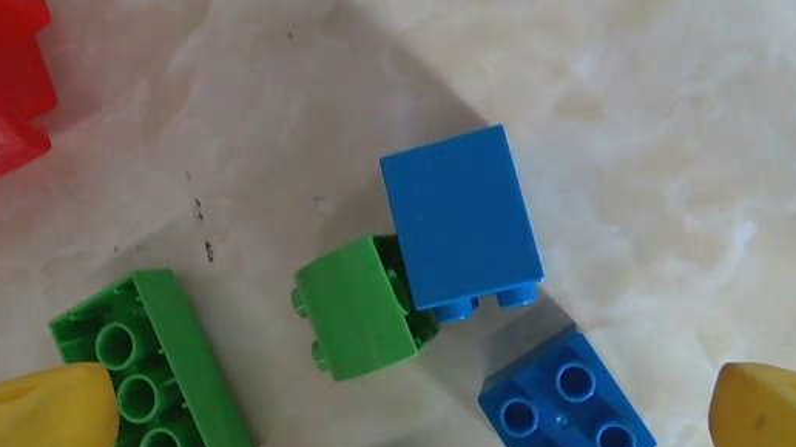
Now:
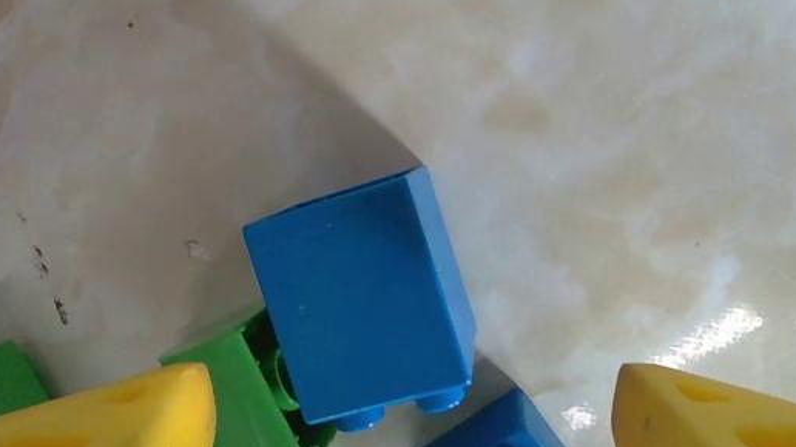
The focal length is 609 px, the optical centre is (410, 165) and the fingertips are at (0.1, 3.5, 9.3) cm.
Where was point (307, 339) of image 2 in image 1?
[423, 240]
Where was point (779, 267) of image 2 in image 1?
[788, 230]
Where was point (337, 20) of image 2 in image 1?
[445, 36]
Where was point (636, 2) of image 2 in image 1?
[671, 27]
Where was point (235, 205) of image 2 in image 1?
[356, 170]
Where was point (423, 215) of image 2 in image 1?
[512, 158]
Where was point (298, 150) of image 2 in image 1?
[409, 130]
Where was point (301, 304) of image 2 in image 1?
[420, 215]
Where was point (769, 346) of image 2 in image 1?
[783, 296]
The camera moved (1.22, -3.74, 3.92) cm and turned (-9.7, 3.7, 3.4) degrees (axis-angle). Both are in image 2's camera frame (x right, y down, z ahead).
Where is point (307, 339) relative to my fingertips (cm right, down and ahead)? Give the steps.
Match in image 1: (423, 240)
Lens distortion: small
Corrected for the turn = (423, 240) rotated by (9.7, -3.7, -3.4) degrees = (385, 137)
Shift in y = 137 - 339 = -202 px
Pixels from centre = 137 - 165 = -28 px
Depth = (focal length · move down - pixels from centre · move ahead) / shift = (609 · (-3.74) - (-28) · 3.92) / (-202) = (-2277.66 - (-109.76)) / (-202) = -2167.9 / (-202) = 10.7 cm
Right of the camera = (x - centre x) · depth / focal length = (307 - 410) · 10.7 / 609 = -1.8 cm
Down from the camera = (y - centre y) · depth / focal length = (339 - 165) · 10.7 / 609 = 3.1 cm
From the fingertips = (right, down, depth) - fingertips = (-1.8, 3.1, 10.7) - (0.1, 3.5, 9.3) = (-1.9, -0.4, 1.4) cm
Between the fingers? maybe
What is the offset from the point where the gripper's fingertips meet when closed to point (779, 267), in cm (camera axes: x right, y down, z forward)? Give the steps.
Match in image 1: (788, 230)
Lens distortion: small
Corrected for the turn = (788, 230) rotated by (9.7, -3.7, -3.4) degrees = (735, 106)
Shift in y = 106 - 267 = -161 px
Pixels from centre = 106 - 165 = -59 px
Depth = (focal length · move down - pixels from centre · move ahead) / shift = (609 · (-3.74) - (-59) · 3.92) / (-161) = (-2277.66 - (-231.28)) / (-161) = -2046.38 / (-161) = 12.7 cm
Right of the camera = (x - centre x) · depth / focal length = (779 - 410) · 12.7 / 609 = 7.7 cm
Down from the camera = (y - centre y) · depth / focal length = (267 - 165) · 12.7 / 609 = 2.1 cm
From the fingertips = (right, down, depth) - fingertips = (7.7, 2.1, 12.7) - (0.1, 3.5, 9.3) = (7.6, -1.4, 3.4) cm
Between the fingers? no
